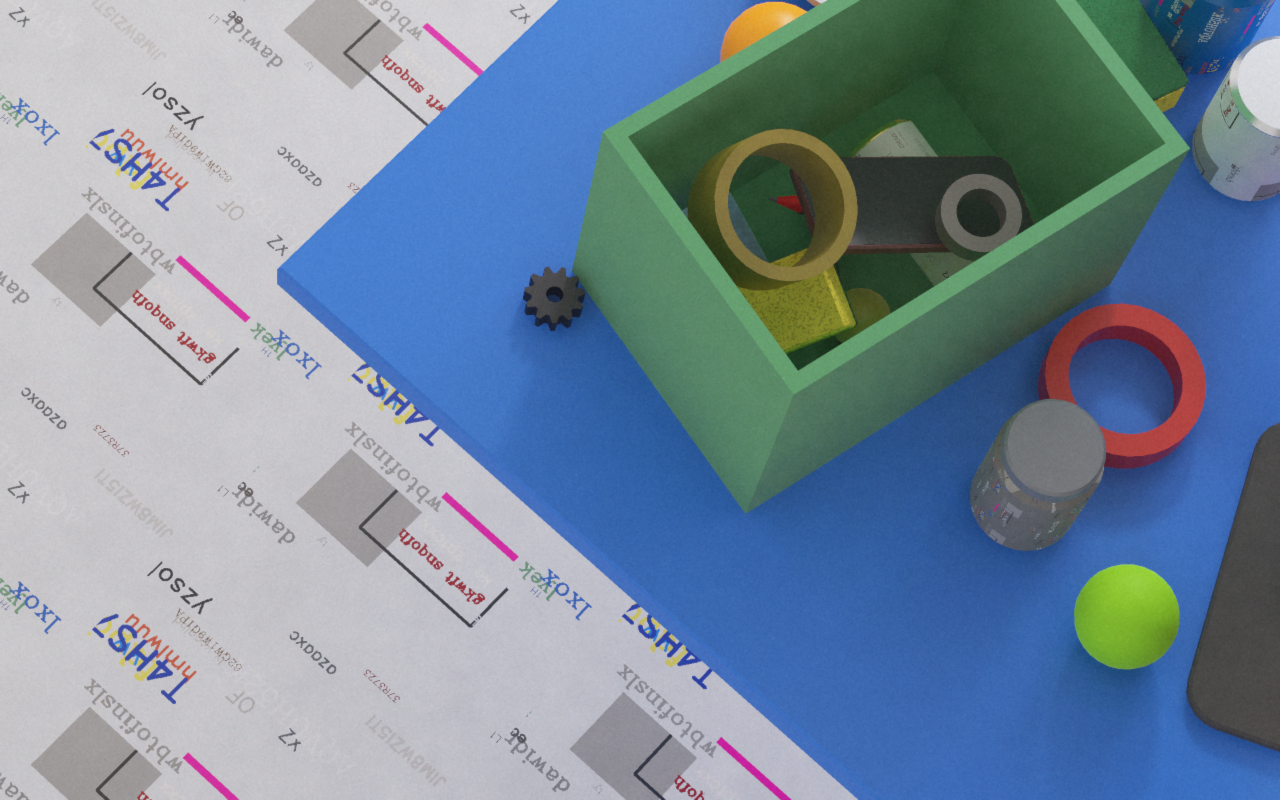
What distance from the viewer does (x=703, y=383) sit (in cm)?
229.7

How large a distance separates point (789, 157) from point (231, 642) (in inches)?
34.64

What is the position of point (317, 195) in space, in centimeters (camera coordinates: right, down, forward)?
(-27.2, -17.3, 309.9)

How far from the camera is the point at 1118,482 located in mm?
2400

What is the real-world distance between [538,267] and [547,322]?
4.0 cm

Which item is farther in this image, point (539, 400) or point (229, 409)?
point (229, 409)

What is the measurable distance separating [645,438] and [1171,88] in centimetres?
43.1

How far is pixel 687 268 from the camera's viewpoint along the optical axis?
7.238 ft

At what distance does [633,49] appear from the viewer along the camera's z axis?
247.3cm

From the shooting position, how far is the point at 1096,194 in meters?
2.226

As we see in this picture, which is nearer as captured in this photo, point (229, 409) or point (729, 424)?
point (729, 424)

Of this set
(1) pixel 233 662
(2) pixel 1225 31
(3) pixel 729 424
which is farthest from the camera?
(1) pixel 233 662

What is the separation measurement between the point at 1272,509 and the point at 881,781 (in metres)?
0.321

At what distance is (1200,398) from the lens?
7.875ft

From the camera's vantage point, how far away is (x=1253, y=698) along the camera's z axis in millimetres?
2346

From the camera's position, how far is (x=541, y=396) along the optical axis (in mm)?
2379

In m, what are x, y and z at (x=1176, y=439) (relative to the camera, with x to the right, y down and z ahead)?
(0.349, 0.026, 2.388)
